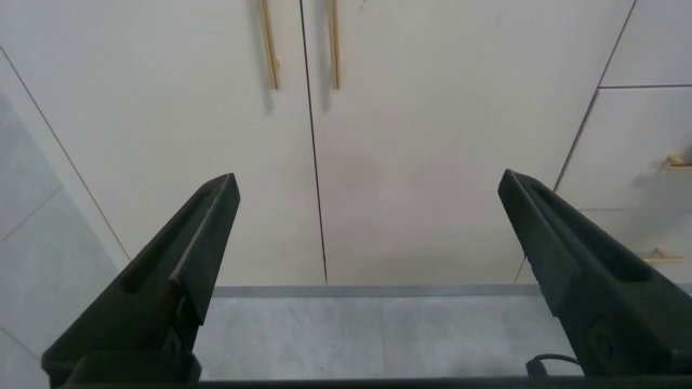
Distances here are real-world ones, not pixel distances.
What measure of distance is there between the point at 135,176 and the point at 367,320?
21.71 inches

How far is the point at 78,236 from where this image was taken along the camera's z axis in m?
0.62

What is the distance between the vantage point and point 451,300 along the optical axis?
2.737 ft

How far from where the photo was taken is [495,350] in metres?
0.75

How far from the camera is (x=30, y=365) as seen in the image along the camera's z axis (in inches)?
21.24

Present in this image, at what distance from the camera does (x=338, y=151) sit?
0.55 m

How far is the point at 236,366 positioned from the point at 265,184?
415 mm

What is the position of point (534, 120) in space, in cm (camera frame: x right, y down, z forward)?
(28.3, -11.9, 52.5)

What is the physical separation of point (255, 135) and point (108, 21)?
0.23 meters

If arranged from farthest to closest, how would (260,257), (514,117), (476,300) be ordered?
(476,300)
(260,257)
(514,117)

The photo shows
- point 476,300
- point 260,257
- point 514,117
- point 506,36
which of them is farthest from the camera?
point 476,300

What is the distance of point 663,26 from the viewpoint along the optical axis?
1.455 ft

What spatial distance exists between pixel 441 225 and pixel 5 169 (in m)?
0.69

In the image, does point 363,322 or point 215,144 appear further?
point 363,322

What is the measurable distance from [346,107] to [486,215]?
0.33 meters

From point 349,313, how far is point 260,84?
54.8 centimetres

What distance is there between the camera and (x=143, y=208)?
2.030ft

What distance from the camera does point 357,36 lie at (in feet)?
1.47

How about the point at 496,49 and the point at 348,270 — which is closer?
the point at 496,49

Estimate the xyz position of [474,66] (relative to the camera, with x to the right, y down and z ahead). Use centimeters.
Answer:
(17.3, -18.0, 47.3)

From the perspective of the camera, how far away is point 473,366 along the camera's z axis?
0.73 meters

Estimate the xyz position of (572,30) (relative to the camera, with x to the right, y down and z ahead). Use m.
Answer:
(0.291, -0.217, 0.445)
